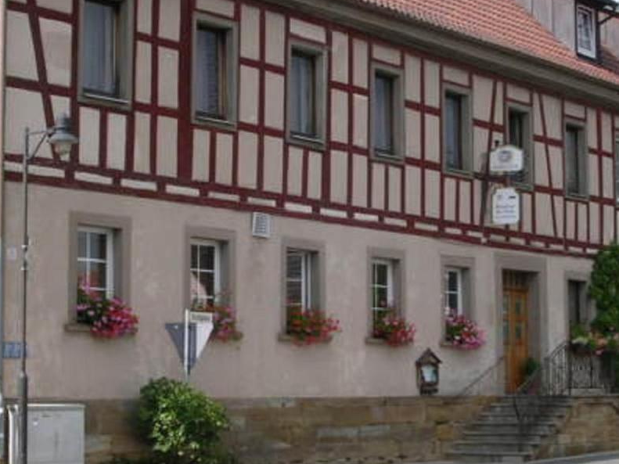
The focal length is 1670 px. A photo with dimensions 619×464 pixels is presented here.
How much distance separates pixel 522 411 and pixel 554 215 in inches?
172

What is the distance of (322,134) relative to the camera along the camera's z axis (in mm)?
24661

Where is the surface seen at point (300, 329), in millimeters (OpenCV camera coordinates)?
(-133, 1386, 23772)

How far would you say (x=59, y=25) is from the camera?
809 inches

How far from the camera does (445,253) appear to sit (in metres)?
27.2

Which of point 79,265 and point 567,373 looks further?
point 567,373

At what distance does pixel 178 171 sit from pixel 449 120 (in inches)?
284

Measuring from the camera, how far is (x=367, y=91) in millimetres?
25768

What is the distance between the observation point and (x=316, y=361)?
79.2 ft

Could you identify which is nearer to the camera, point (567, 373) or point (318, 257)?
point (318, 257)

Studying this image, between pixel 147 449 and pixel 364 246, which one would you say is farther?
pixel 364 246

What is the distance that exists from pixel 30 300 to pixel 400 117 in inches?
331

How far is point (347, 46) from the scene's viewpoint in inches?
1000

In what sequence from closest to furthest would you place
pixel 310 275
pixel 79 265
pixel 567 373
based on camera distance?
pixel 79 265
pixel 310 275
pixel 567 373

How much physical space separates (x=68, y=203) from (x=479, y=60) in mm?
9954

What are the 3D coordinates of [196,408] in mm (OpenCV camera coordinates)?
(-1398, 2184, 20840)

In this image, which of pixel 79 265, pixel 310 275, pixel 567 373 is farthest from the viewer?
pixel 567 373

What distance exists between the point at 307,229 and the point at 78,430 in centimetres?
570

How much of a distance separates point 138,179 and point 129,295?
1501 millimetres

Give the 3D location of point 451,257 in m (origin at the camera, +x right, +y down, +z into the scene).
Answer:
(2.31, 0.42, 27.29)

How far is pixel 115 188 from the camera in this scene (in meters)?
21.1

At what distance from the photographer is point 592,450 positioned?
27852 mm

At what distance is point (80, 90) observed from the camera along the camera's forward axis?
20820mm
